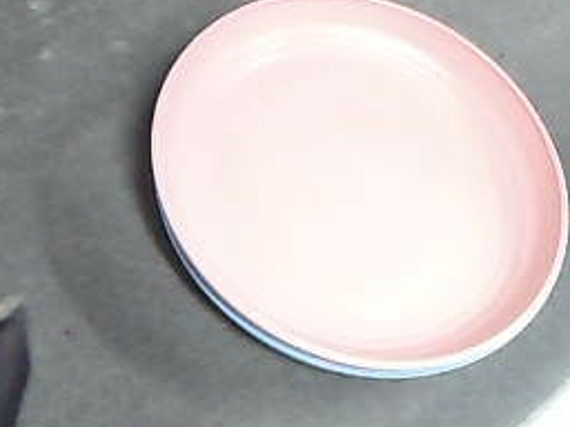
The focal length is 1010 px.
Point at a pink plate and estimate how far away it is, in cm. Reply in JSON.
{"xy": [361, 192], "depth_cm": 48.4}
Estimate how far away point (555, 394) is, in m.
0.461
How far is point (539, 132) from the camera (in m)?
0.514
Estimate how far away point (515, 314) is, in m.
0.453
